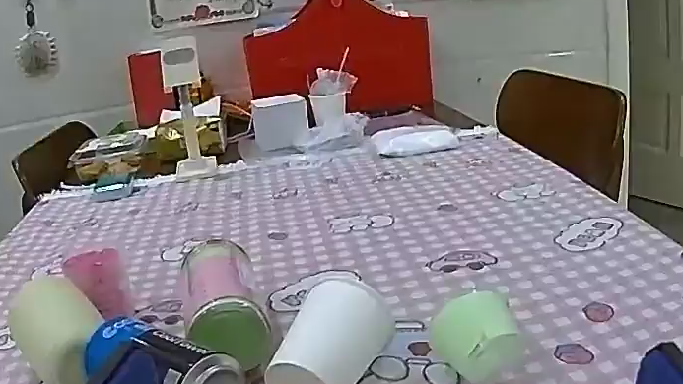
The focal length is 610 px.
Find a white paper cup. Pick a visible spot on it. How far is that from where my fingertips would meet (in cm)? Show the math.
Where the fingertips would meet: pixel (400, 345), depth: about 12.9 cm
White paper cup: pixel (345, 326), depth: about 40.9 cm
Forward = object depth - fingertip depth = 40.9 - 12.9 = 28.0 cm
Right of the fingertips: about -3.5 cm
Down from the fingertips: about 6.5 cm
Total distance = sqrt(forward^2 + right^2 + down^2) = sqrt(28.0^2 + (-3.5)^2 + 6.5^2) = 29.0 cm
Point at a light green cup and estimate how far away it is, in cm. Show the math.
Position in the image: (476, 335)
Opposite edges: (437, 353), (515, 321)
Apparent span = sqrt((515 - 437)^2 + (353 - 321)^2) = 84 px
Actual span: about 5.9 cm
Depth = focal length * actual span / apparent span = 610 * 5.9 / 84 = 42.8 cm
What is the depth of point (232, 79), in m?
1.498
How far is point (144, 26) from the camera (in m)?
1.411
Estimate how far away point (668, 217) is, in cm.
248.1
